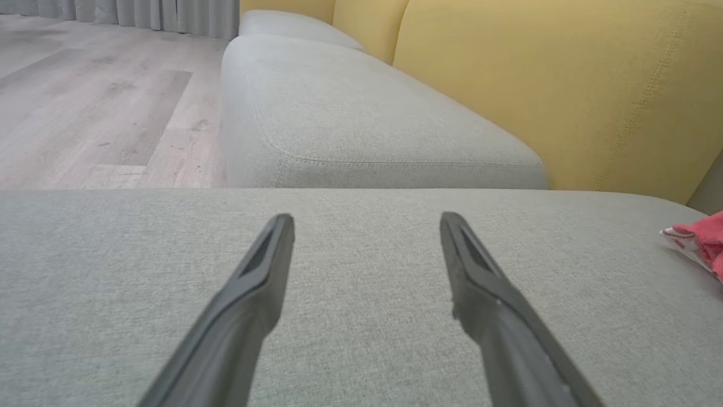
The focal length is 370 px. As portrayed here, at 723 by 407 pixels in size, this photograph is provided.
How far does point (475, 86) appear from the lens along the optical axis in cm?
100.9

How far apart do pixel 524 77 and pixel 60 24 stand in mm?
3265

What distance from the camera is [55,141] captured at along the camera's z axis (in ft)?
3.605

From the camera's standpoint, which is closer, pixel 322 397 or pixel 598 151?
pixel 322 397

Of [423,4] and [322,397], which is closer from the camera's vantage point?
[322,397]

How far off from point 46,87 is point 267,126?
148.9 cm

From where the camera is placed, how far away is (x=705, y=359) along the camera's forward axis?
0.226m

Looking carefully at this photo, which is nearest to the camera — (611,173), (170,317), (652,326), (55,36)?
(170,317)

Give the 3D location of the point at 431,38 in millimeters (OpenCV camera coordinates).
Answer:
(244, -578, 1266)

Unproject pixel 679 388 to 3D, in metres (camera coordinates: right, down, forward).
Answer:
(0.183, 0.107, 0.203)

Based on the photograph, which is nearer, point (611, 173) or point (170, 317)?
point (170, 317)

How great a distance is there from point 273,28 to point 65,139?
3.278 feet

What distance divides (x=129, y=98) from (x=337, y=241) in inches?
64.38

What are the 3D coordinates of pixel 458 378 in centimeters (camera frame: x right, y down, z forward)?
(4.9, 8.8, 18.5)

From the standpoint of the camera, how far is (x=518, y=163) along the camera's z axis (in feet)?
2.217

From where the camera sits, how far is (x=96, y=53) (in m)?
2.066

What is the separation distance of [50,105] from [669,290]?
1.794m

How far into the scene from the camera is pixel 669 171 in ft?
2.235

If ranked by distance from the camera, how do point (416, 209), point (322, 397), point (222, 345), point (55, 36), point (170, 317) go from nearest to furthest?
1. point (222, 345)
2. point (322, 397)
3. point (170, 317)
4. point (416, 209)
5. point (55, 36)

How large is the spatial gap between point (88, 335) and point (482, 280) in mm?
187

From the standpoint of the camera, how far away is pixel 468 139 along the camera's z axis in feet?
2.176

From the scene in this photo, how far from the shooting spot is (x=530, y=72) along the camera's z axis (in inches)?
32.23

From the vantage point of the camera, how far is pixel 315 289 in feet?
0.738
